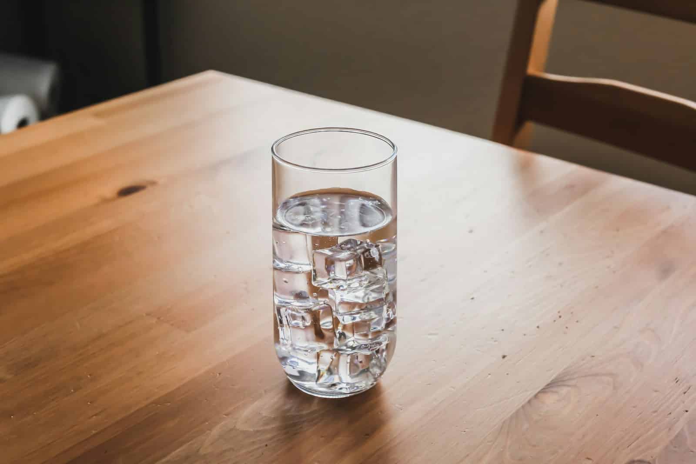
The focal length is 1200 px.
Q1. what is distance of the clear glass tumbler at (x=334, y=258) to the camera
A1. 64.7 centimeters

Q2. what is distance of the glass base at (x=328, y=391) to the camera
A2. 67.8 centimeters

Q3. what is distance of the ice cube at (x=305, y=324) to the camera
A3. 66.1 centimeters

Q4. what is distance of the glass rim at (x=335, y=169) to the camera
A4. 64.0 centimeters

